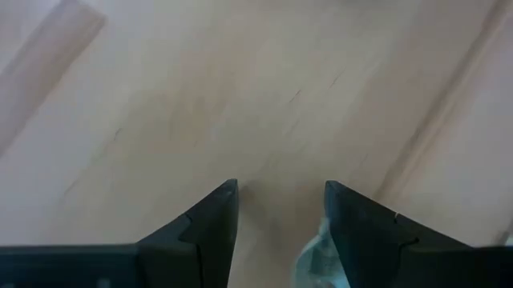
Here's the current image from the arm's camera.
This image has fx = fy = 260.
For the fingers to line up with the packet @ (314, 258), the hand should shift 1.4 centimetres to the right.
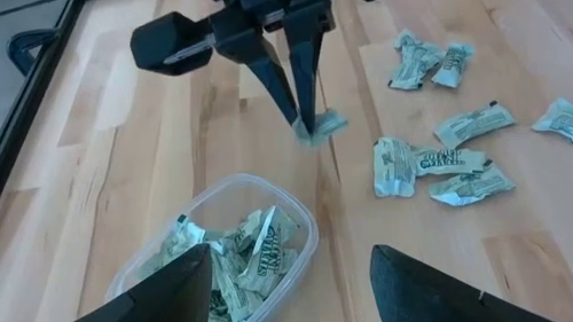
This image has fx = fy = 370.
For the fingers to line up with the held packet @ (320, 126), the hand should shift 3.1 centimetres to the right.
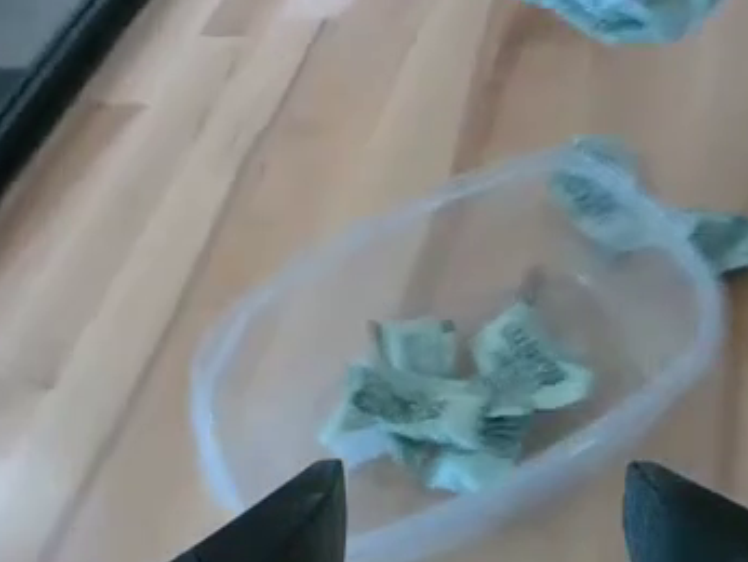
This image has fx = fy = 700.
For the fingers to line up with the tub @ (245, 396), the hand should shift 7.5 centimetres to the left.
